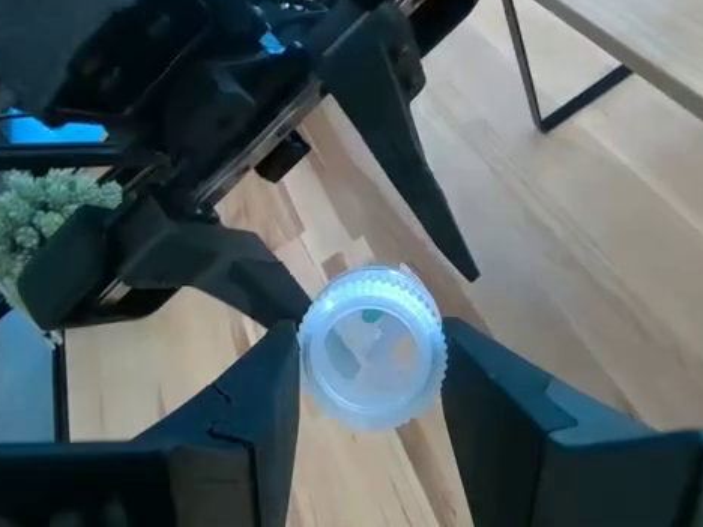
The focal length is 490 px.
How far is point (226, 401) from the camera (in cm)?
6.8
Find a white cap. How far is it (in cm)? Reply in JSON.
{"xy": [371, 337], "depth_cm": 10.3}
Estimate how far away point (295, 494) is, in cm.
34.6
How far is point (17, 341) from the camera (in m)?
2.08
